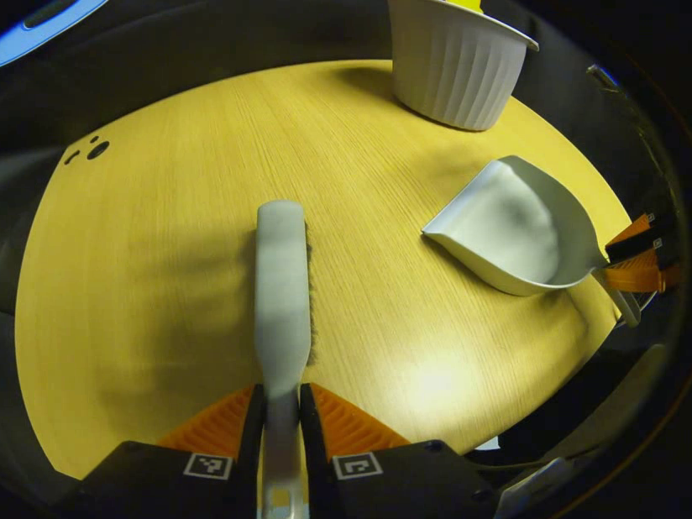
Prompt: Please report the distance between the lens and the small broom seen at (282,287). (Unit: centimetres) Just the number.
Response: 15.9

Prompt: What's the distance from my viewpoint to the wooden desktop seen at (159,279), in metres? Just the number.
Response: 0.209

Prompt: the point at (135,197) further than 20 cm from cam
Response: Yes.

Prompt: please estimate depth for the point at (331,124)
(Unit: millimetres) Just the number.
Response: 336

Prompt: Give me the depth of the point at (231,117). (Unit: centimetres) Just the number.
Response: 34.5

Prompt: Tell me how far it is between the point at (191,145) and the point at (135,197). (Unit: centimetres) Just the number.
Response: 12.0

